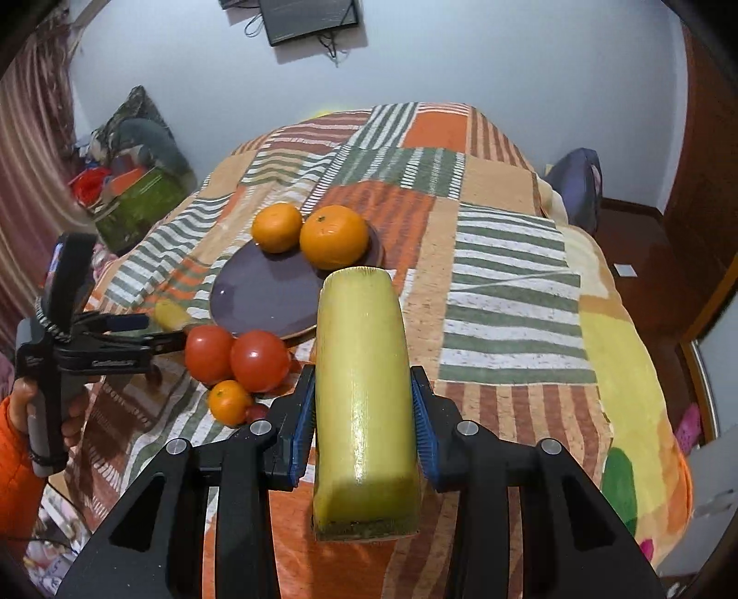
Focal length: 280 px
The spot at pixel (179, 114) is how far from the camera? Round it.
42 in
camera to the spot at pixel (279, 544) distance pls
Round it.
5 in
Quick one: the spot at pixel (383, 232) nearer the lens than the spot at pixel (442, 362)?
No
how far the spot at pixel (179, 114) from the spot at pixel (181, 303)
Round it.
59 in
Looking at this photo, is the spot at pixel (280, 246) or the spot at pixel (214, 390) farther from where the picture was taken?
The spot at pixel (280, 246)
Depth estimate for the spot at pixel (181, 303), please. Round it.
13 in
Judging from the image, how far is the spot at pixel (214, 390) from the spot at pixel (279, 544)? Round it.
5 in
